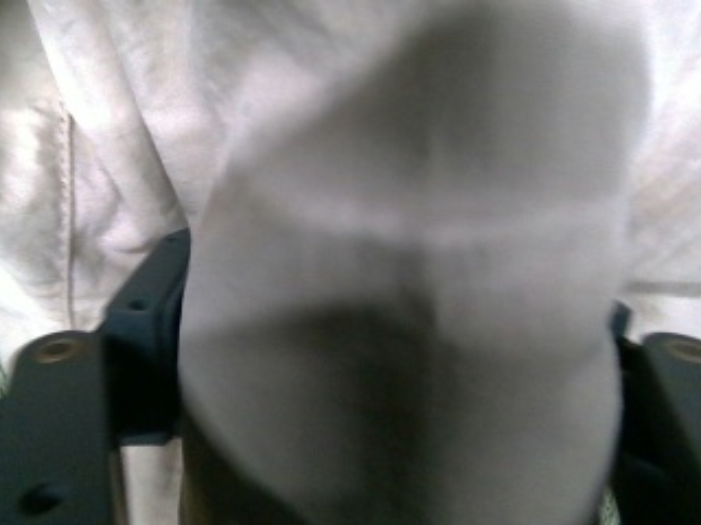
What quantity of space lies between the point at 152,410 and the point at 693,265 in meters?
0.112

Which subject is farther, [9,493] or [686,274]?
[686,274]

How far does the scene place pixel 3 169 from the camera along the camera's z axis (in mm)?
95

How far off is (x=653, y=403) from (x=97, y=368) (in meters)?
0.076

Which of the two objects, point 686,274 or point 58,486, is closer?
point 58,486

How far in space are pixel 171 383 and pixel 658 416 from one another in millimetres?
70

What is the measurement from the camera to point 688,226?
0.104 metres

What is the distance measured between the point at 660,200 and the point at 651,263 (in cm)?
1.3

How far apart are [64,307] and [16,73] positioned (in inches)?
2.07

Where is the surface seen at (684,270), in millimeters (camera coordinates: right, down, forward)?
(71, 2, 107)

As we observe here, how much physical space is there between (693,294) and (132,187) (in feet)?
0.414

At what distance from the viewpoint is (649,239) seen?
104 mm

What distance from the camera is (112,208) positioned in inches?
3.99

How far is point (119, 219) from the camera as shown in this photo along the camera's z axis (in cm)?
10.3

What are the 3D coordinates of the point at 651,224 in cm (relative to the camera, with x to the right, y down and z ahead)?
(6.3, -0.8, 10.3)

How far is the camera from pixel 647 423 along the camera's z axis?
0.066 meters

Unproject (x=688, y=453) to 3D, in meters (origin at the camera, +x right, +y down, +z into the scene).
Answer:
(0.038, 0.022, 0.057)

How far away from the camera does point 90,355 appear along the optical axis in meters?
0.066

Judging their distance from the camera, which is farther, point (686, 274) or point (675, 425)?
point (686, 274)

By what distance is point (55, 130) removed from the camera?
95 millimetres

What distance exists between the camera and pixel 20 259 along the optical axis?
10.0cm
